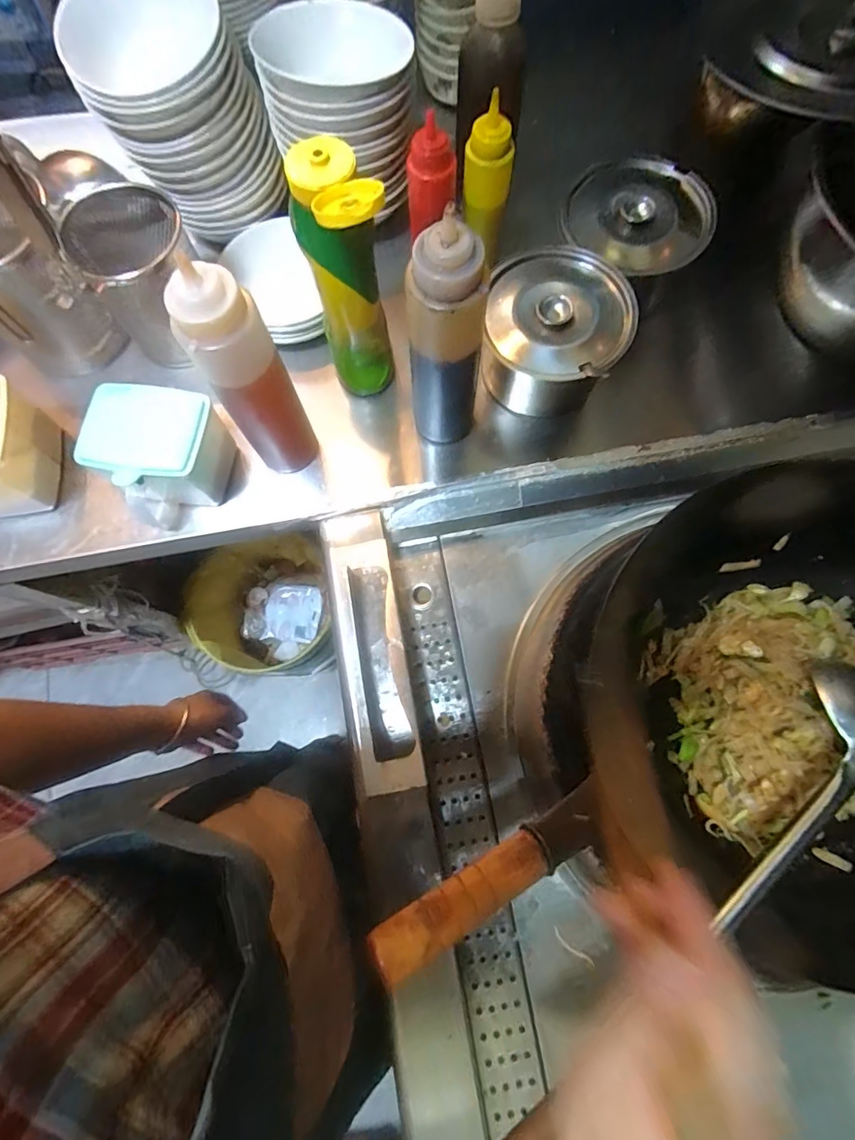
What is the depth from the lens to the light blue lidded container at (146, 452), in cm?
52.8
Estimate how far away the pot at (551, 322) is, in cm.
55.0
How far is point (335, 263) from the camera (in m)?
0.447
